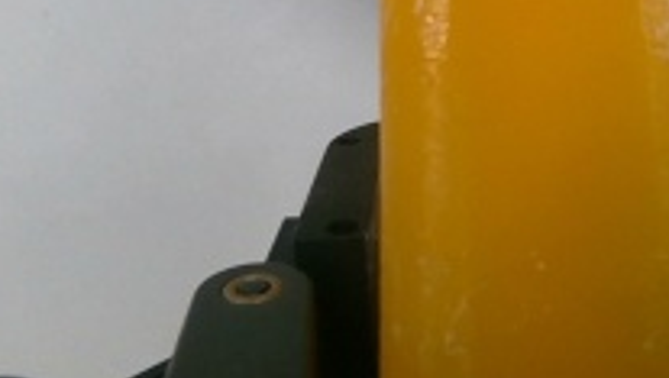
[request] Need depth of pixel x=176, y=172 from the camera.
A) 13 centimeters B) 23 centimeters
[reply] B
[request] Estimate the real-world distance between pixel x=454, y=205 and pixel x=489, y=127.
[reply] 1 centimeter.
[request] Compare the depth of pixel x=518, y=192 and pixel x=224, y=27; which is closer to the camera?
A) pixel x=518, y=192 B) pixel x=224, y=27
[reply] A
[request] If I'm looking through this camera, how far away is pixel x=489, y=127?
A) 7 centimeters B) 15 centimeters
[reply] A
